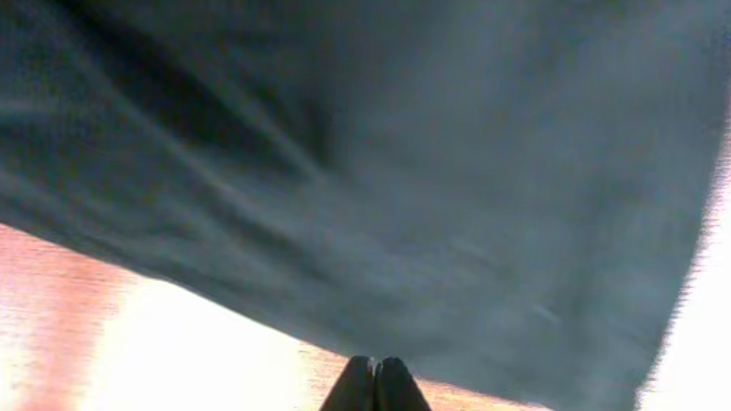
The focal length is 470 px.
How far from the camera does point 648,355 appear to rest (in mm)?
148

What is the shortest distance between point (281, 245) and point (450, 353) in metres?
0.075

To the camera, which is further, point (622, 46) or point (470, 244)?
point (470, 244)

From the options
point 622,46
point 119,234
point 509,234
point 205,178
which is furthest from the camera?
point 119,234

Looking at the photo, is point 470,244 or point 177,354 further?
point 177,354

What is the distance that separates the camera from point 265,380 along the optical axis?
0.658 ft

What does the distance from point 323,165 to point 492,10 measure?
7.3 cm

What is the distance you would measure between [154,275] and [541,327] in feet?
0.519

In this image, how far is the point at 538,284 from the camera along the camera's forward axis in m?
0.152

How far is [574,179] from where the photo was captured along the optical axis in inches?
5.51

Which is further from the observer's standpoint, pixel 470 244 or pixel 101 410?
pixel 101 410

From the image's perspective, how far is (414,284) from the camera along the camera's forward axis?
16.6cm

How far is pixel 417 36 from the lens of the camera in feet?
0.466

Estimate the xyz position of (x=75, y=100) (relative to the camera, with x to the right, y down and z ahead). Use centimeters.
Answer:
(-11.7, -4.2, 18.9)

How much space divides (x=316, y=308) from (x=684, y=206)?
0.129 m

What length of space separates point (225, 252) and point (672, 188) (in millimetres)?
157

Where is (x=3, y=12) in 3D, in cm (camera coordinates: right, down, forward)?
(-14.3, -7.7, 18.6)

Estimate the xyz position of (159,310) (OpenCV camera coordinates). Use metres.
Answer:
(-0.091, 0.047, 0.207)

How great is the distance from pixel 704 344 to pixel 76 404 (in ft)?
0.935

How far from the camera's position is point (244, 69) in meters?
0.162

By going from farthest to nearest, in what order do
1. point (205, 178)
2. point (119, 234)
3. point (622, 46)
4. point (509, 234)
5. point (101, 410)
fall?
point (101, 410)
point (119, 234)
point (205, 178)
point (509, 234)
point (622, 46)

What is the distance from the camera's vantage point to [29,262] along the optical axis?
224 millimetres

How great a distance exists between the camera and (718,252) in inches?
5.25
